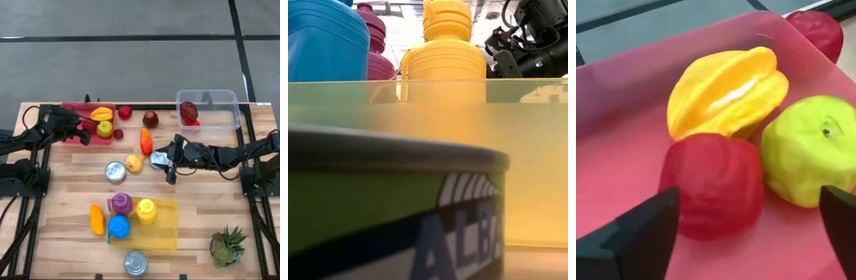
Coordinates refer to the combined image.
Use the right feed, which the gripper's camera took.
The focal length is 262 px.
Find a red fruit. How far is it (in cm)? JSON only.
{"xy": [711, 185], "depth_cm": 12.8}
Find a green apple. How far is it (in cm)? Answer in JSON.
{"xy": [820, 149], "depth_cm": 14.6}
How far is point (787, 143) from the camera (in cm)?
14.9
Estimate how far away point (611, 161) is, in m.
0.198
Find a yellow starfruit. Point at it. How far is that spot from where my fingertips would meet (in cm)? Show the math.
Where the fingertips would meet: pixel (755, 192), depth ≈ 11.0 cm
Yellow starfruit: pixel (725, 88), depth ≈ 17.8 cm
Ahead = object depth - fingertip depth = 17.8 - 11.0 = 6.8 cm
Right of the fingertips ≈ -1.4 cm
Down from the fingertips ≈ -5.9 cm
Distance = sqrt(ahead^2 + right^2 + down^2) = sqrt(6.8^2 + (-1.4)^2 + (-5.9)^2) = 9.1 cm
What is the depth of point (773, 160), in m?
0.158
